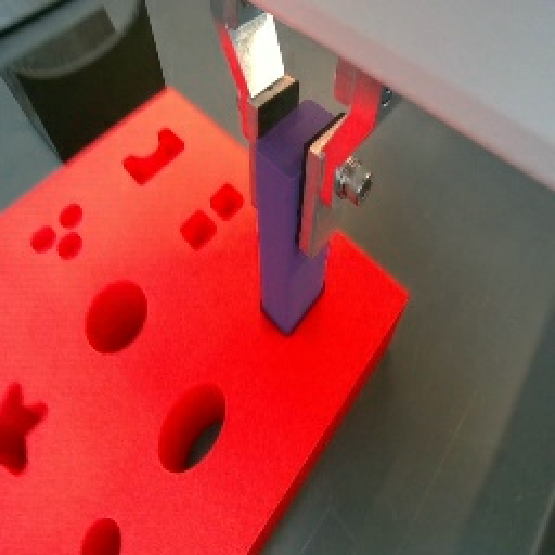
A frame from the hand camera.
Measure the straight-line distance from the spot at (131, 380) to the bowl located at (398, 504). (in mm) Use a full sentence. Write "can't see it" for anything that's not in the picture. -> can't see it
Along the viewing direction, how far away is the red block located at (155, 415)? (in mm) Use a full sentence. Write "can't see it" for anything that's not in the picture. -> Seen from the camera, the red block located at (155, 415) lies at a depth of 168 millimeters.
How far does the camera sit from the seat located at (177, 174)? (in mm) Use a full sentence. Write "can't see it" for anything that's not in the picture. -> can't see it
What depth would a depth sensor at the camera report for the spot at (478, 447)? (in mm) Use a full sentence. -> The distance from the camera to the spot at (478, 447) is 203 millimeters.
